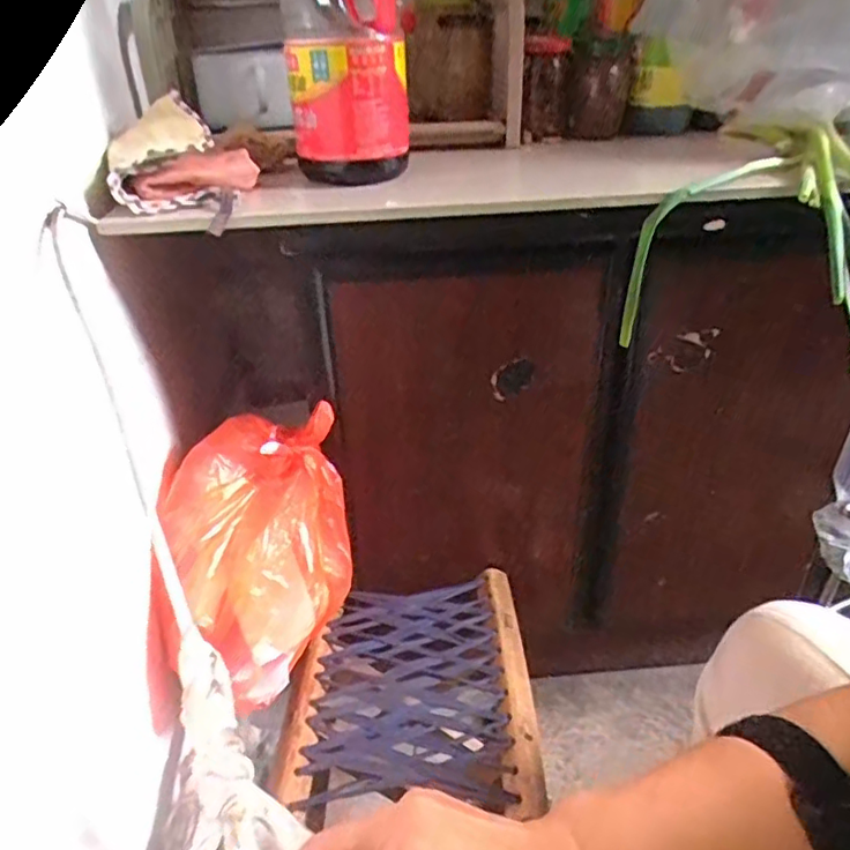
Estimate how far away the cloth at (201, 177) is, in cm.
60.3
